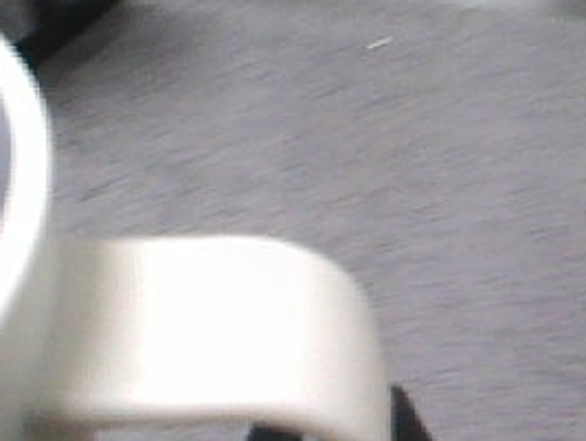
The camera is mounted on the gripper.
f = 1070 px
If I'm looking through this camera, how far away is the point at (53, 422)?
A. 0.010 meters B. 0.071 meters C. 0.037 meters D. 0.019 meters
B
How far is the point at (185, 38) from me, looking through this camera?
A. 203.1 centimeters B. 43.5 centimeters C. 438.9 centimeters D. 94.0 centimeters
B
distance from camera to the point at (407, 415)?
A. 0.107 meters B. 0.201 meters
A
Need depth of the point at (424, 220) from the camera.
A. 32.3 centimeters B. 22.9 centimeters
A
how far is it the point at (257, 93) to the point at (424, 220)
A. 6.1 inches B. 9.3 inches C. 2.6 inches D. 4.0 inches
D
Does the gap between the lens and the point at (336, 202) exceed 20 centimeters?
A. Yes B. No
A
